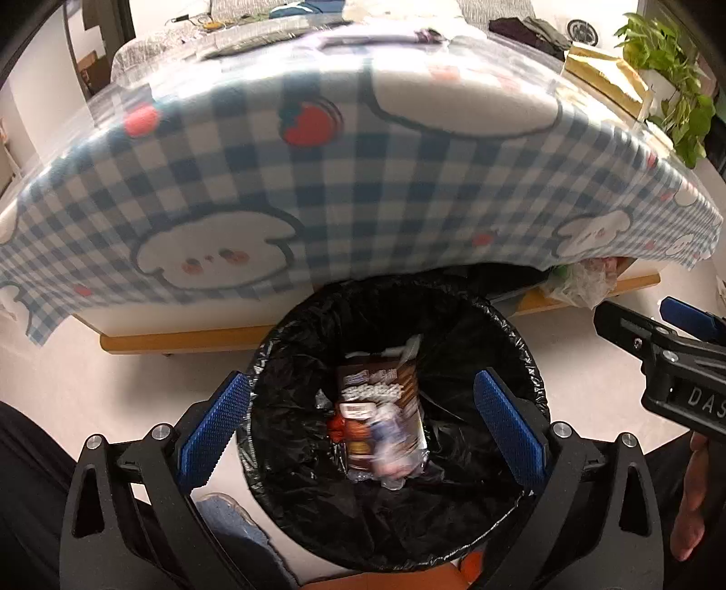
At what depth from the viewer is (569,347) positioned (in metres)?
0.498

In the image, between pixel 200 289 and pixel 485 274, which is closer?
pixel 200 289

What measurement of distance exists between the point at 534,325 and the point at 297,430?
51.8 centimetres

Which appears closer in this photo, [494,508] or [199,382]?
[494,508]

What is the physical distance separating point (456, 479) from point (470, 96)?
366mm

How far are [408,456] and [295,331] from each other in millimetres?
216

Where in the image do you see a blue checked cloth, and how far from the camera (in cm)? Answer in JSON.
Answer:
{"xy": [317, 181], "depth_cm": 12.7}

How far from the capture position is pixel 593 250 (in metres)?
0.213

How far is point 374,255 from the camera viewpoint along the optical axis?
0.191m

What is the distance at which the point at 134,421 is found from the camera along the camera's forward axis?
0.408 m

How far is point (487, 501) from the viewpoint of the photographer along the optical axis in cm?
19.5

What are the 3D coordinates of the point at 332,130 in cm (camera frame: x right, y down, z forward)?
(-1.2, -7.1, 10.3)

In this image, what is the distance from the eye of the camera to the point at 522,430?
67 millimetres

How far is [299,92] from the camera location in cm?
8.5

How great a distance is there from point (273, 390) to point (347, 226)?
16.6 cm

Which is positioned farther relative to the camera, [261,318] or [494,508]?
[261,318]

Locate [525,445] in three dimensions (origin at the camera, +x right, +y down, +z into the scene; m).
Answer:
(0.049, 0.044, 0.064)

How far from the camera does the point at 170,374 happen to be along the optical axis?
46.5cm

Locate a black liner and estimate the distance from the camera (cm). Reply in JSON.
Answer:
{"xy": [494, 344], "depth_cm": 26.1}
